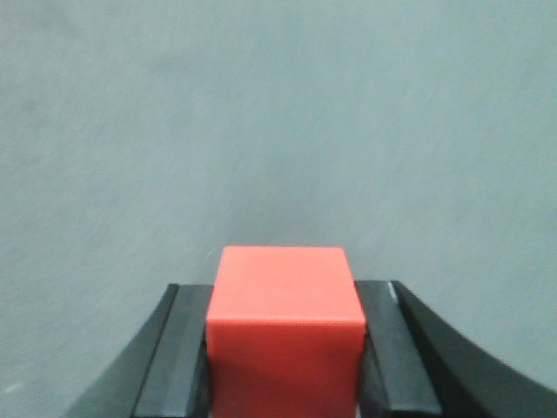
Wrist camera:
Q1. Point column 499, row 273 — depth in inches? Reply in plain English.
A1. From the lens, point column 499, row 273 is about 13.2 inches away.

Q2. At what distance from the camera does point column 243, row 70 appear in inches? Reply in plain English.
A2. Measured from the camera, point column 243, row 70 is 17.0 inches away.

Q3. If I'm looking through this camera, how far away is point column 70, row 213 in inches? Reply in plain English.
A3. The depth of point column 70, row 213 is 13.0 inches.

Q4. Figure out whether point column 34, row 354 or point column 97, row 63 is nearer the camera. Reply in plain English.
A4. Comparing point column 97, row 63 and point column 34, row 354, the smaller distance from the camera belongs to point column 34, row 354.

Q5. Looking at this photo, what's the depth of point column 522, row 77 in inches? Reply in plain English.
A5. Relative to the camera, point column 522, row 77 sits at a depth of 18.1 inches.

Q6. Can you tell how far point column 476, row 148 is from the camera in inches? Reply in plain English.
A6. Measured from the camera, point column 476, row 148 is 15.8 inches away.

